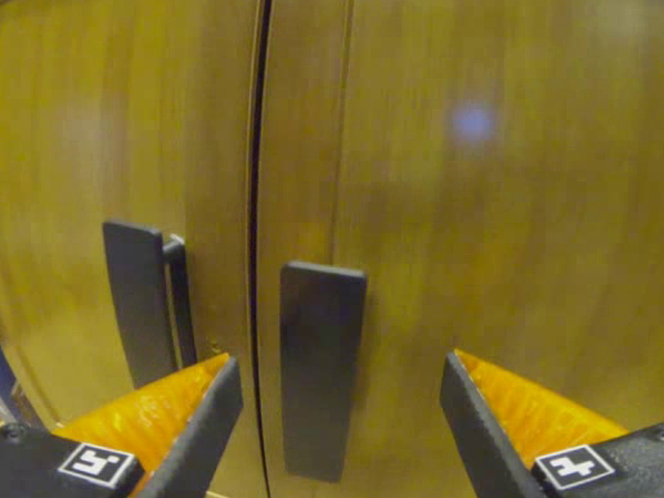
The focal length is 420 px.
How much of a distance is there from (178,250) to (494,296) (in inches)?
5.63

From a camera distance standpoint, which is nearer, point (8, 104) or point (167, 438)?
point (167, 438)

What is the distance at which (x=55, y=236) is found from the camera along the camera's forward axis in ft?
0.711

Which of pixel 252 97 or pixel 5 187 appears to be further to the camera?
pixel 5 187

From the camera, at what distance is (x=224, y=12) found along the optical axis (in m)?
0.145

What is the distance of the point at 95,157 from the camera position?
7.39 inches

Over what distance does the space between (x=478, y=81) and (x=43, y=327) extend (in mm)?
341

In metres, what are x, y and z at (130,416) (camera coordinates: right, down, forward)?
(-0.059, 0.058, 0.102)

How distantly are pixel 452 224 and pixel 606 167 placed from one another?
0.069m

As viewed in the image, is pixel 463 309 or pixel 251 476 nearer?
pixel 463 309

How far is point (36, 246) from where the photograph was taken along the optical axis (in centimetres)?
22.7

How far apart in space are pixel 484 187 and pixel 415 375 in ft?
0.347

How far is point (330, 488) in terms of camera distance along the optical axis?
0.807ft

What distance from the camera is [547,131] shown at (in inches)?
5.25

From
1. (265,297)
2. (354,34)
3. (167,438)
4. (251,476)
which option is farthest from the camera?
(251,476)

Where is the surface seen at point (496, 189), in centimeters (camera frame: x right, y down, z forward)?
(6.3, -2.5, 14.6)

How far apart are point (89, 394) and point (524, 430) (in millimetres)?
324

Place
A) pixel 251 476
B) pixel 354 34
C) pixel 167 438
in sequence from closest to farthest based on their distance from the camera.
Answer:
pixel 167 438
pixel 354 34
pixel 251 476

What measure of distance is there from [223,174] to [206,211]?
0.072 feet

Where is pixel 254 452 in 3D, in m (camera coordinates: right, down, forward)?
(-0.052, 0.157, 0.243)

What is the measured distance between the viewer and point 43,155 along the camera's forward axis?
197mm

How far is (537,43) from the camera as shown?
4.75 inches

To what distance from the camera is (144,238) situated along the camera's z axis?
0.151 meters
